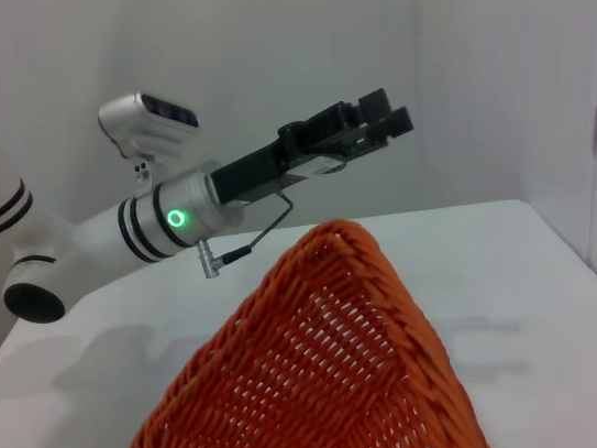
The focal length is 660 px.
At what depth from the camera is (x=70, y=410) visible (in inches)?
23.88

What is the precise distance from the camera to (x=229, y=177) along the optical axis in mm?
517

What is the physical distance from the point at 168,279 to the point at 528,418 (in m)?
0.454

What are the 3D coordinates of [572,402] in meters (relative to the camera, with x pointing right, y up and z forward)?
(0.208, -0.135, 0.504)

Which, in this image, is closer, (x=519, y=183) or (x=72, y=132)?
(x=519, y=183)

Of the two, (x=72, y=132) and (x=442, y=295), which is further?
(x=72, y=132)

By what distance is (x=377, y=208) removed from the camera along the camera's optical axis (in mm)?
1181

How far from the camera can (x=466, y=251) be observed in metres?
0.738

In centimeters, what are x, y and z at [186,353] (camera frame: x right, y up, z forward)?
(-11.0, -12.7, 65.7)

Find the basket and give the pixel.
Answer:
(331, 391)

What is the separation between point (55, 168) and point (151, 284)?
445 mm

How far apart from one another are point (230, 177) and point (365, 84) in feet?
2.096

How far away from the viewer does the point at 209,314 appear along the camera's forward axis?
0.715 metres

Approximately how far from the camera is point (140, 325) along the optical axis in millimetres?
715

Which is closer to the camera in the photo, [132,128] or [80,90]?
[132,128]

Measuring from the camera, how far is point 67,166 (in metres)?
1.137

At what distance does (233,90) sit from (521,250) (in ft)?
1.880

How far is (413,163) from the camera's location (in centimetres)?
115.0
